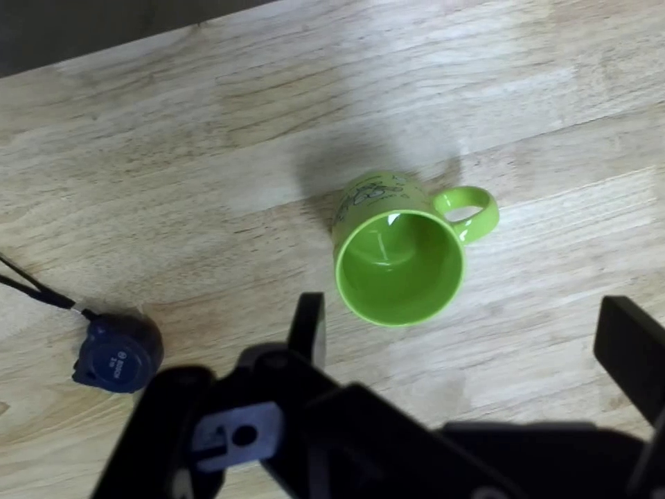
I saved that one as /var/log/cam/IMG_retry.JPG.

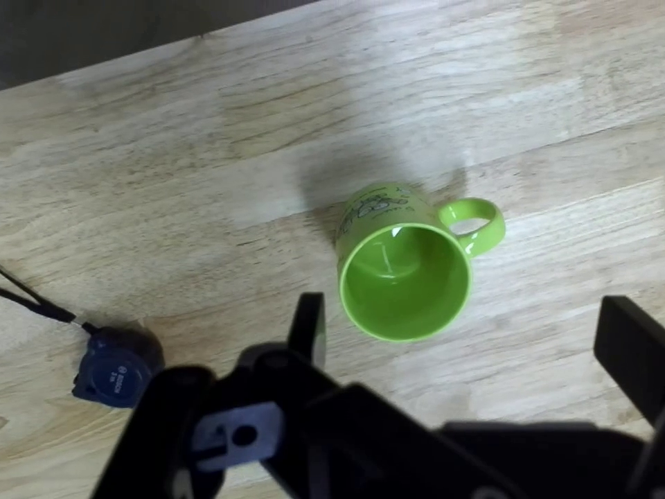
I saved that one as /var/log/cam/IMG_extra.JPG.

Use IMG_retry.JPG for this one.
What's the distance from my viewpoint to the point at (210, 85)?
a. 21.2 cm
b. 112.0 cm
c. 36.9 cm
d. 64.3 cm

c

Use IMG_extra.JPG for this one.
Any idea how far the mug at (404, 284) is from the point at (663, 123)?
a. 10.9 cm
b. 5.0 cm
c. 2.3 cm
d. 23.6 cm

d

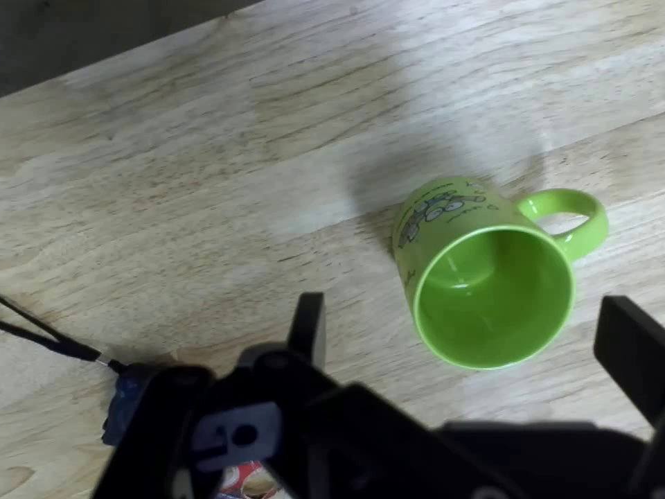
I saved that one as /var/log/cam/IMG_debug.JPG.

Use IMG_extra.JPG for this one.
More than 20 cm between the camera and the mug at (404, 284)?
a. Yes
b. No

a

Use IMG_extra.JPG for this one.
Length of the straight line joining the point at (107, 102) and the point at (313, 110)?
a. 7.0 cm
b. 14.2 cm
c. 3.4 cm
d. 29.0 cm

b

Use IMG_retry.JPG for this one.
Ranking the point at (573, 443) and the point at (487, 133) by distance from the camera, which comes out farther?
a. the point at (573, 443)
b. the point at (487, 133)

b

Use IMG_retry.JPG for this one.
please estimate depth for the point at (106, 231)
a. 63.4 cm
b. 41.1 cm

b

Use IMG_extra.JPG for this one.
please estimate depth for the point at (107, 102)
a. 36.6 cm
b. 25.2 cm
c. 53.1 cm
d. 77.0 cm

a

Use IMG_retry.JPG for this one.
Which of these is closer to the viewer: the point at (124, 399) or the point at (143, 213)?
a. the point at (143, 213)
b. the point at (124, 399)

a

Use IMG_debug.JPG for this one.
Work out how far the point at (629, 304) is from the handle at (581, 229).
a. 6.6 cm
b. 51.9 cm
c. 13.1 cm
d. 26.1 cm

c

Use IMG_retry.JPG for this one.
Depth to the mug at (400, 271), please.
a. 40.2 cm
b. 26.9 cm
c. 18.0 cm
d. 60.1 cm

a

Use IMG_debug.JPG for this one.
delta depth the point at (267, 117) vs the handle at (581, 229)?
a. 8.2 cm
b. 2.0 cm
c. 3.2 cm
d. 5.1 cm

d

